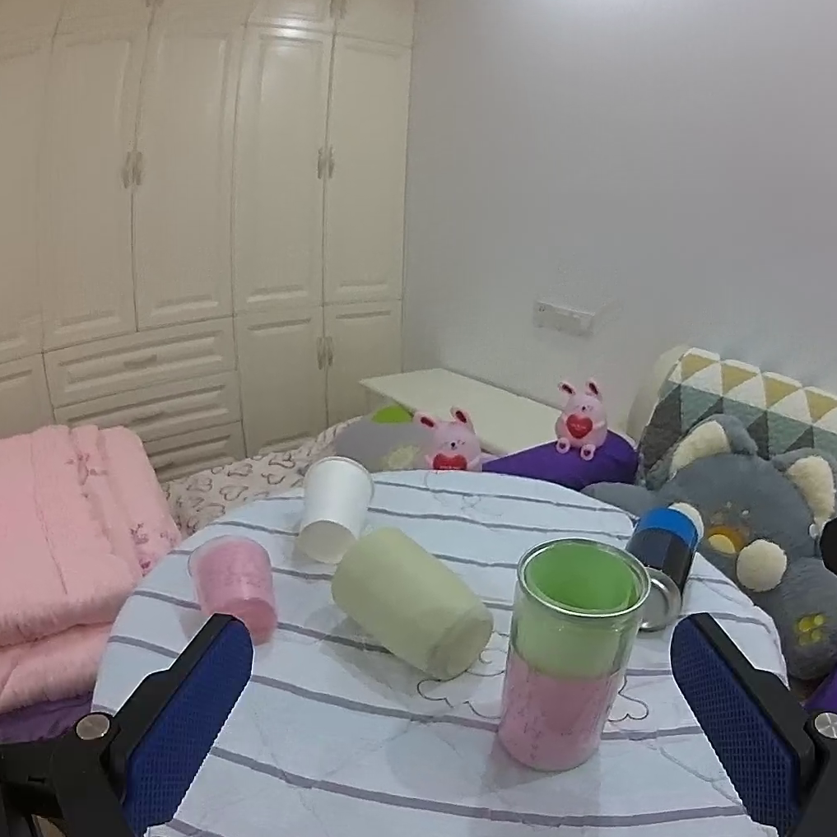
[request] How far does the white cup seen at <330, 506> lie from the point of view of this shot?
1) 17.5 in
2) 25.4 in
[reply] 1
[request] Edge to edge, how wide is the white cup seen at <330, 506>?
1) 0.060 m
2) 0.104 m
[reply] 1
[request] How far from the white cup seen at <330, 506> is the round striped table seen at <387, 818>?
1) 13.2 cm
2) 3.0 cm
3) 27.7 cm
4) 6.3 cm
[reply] 3
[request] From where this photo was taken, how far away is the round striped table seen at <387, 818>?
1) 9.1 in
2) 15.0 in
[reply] 1
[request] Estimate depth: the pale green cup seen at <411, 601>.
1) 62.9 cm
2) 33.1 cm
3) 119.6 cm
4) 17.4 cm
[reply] 2
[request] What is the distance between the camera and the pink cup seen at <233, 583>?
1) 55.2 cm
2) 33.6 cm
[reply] 2
